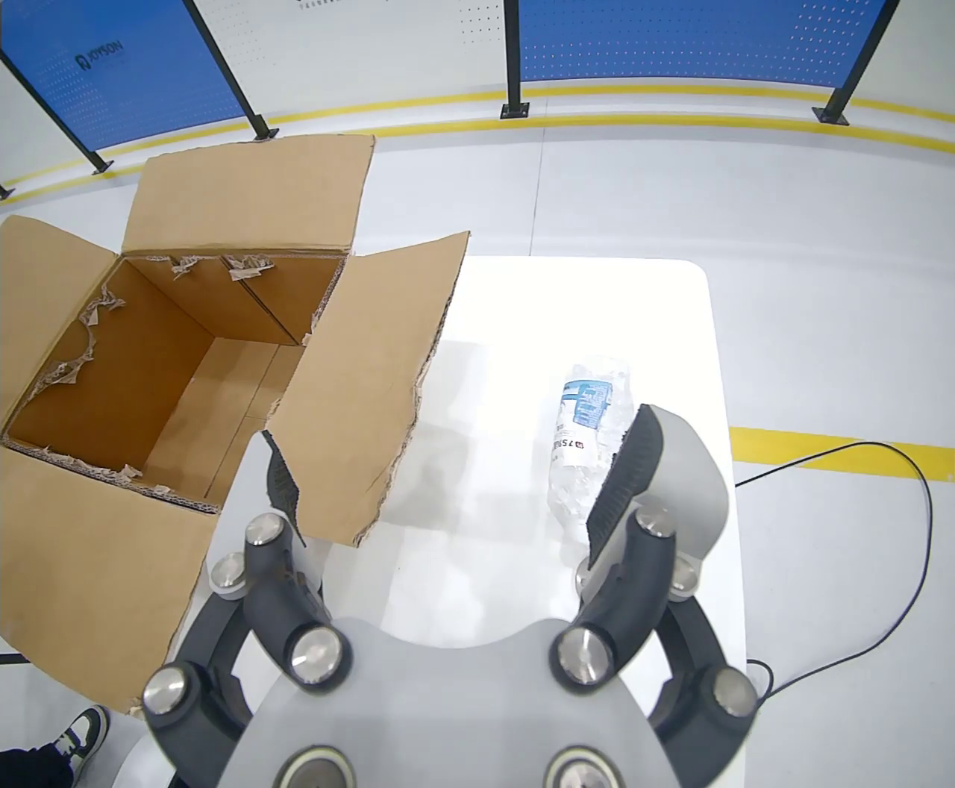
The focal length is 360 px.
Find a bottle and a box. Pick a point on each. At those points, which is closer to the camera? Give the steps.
Bottle: pixel (595, 414), depth ≈ 34.1 cm
Box: pixel (233, 316), depth ≈ 45.6 cm
Depths: 34.1 < 45.6
Closer to the camera: bottle
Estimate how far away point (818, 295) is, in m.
1.125
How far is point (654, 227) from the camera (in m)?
1.356
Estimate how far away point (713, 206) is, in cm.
137.1
